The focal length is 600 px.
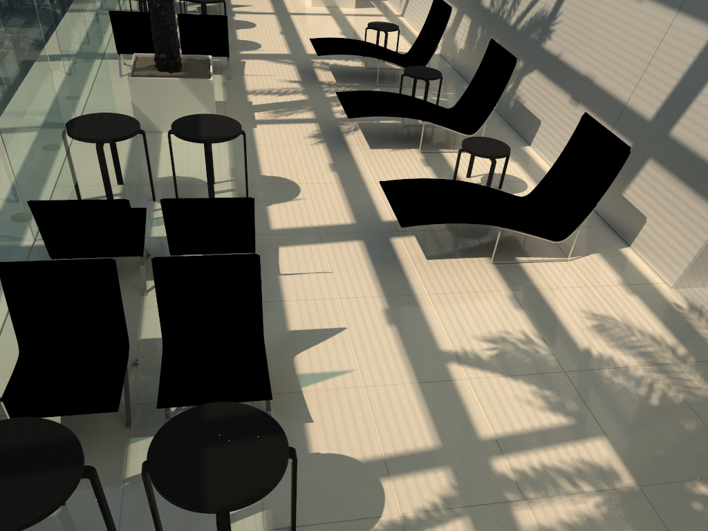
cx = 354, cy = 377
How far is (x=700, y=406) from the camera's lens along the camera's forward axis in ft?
15.2

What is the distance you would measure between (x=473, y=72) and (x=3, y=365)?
8.82 meters

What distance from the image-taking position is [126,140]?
24.3 ft

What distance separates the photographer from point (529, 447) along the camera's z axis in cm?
417

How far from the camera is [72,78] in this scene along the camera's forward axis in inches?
286

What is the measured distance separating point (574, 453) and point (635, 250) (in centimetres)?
318

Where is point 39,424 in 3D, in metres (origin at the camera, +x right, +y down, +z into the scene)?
(-1.56, 0.23, 2.99)

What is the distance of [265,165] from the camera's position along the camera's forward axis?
7.19 metres

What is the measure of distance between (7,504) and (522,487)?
2.91m

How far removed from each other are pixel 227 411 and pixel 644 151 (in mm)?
5508

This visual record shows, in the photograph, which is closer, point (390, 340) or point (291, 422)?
point (291, 422)

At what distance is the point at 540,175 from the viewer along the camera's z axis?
7604 mm

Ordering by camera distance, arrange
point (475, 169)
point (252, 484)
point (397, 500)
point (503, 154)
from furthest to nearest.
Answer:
point (475, 169), point (503, 154), point (397, 500), point (252, 484)

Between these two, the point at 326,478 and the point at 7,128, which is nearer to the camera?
the point at 326,478

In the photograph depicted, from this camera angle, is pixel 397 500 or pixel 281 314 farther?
pixel 281 314

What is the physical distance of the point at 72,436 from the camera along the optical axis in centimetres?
295

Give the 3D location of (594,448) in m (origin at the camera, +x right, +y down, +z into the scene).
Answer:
(1.68, 0.49, 4.21)

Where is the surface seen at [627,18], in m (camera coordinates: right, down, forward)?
(3.06, -4.02, 6.75)

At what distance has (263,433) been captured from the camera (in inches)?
120

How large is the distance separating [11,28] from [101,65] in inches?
119

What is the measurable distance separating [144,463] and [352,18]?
12940mm

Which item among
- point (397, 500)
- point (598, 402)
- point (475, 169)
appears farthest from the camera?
point (475, 169)

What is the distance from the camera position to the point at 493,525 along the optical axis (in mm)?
3678
